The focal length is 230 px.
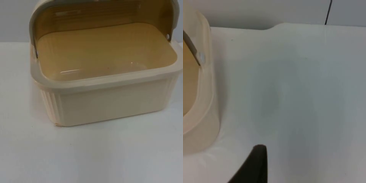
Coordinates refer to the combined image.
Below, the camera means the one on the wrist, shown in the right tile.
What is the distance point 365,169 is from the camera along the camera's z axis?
421 mm

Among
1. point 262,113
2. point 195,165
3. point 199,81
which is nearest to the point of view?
point 199,81

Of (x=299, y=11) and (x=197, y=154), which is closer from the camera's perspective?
(x=197, y=154)

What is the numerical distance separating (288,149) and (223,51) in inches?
11.09

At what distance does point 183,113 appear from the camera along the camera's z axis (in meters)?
0.472

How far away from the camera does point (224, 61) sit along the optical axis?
54.7cm

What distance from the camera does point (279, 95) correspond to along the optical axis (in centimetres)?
50.1

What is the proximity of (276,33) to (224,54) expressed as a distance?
0.141m

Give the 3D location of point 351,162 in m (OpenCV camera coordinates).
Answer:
(0.143, 0.131, 0.428)

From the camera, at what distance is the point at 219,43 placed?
0.574 metres

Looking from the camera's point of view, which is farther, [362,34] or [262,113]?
[362,34]

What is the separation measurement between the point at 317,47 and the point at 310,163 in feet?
0.930

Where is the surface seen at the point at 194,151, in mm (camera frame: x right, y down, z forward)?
(-144, 107, 420)

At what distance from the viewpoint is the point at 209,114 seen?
35.5 centimetres

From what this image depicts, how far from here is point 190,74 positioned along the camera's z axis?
519 millimetres

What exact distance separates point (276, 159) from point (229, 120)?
0.405 ft

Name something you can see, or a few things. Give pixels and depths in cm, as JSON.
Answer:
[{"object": "small hinge pin", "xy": [201, 57], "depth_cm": 36.5}, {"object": "box wall", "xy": [205, 96], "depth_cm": 34.4}]

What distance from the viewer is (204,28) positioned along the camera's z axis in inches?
15.96
